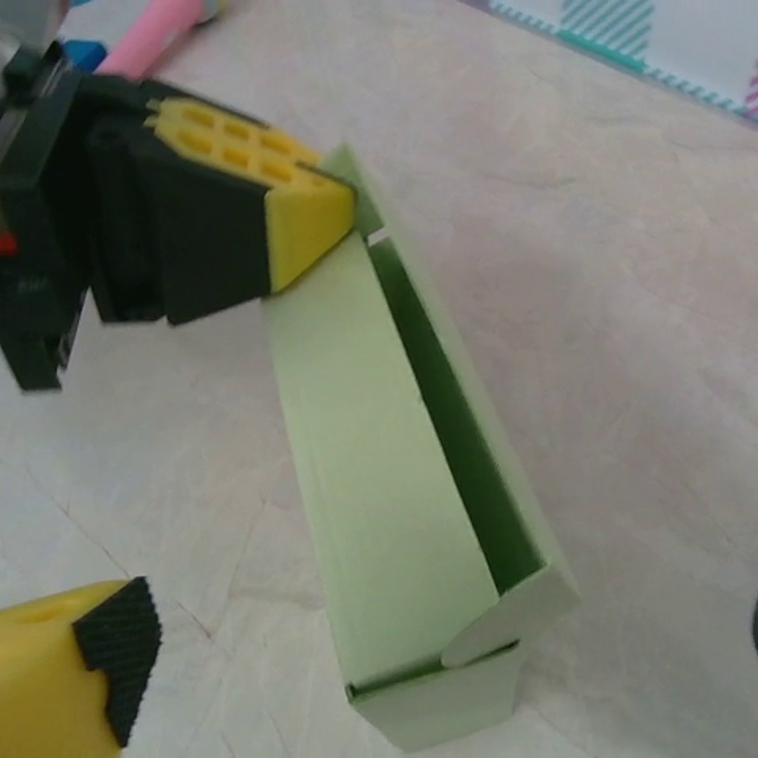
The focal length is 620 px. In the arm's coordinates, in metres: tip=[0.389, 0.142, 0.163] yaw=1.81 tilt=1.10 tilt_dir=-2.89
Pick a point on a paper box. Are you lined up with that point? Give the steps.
Paper box: pixel (379, 458)
Where the gripper would land if lowered vertically: (471, 697)
Gap right in the picture: about -0.022 m
Gap up in the picture: about 0.054 m
Picture right, in the arm's axes = (cos(yaw), sin(yaw)) = (cos(1.81), sin(1.81)) = (-0.237, 0.972)
Picture up, in the arm's axes = (-sin(yaw), cos(yaw)) = (-0.972, -0.237)
Move = gap right * picture right + gap up * picture up = -0.022 * (-0.237, 0.972) + 0.054 * (-0.972, -0.237) = (-0.047, -0.034) m
Goal = tip + move = (0.389, 0.142) + (-0.047, -0.034) = (0.342, 0.108) m
Length of the move = sqrt((-0.047)^2 + (-0.034)^2) = 0.058 m
Lined up (within 0.02 m)? 0.058 >= 0.02, so no
